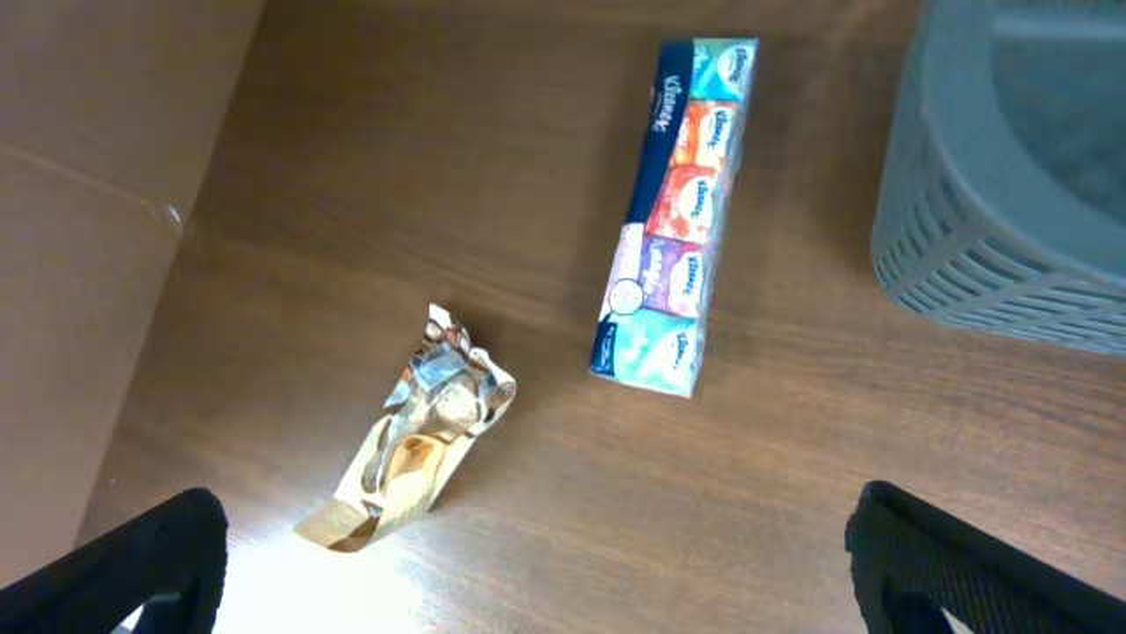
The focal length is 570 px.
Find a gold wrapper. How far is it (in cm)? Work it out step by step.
Location: (451, 397)
Edge pixels: (351, 551), (474, 348)
Size in pixels = sqrt((474 - 351)^2 + (551 - 348)^2) = 237 px
Actual size ≈ 18.0 cm
Distance = focal length * actual size / size in pixels = 570 * 18.0 / 237 = 43.3 cm
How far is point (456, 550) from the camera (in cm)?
46.7
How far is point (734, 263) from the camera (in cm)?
45.4
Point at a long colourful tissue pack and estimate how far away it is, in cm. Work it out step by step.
Location: (646, 353)
Edge pixels: (640, 386), (710, 38)
Size in pixels = sqrt((710 - 640)^2 + (386 - 38)^2) = 355 px
Actual size ≈ 26.6 cm
Distance = focal length * actual size / size in pixels = 570 * 26.6 / 355 = 42.7 cm
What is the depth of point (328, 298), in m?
0.544
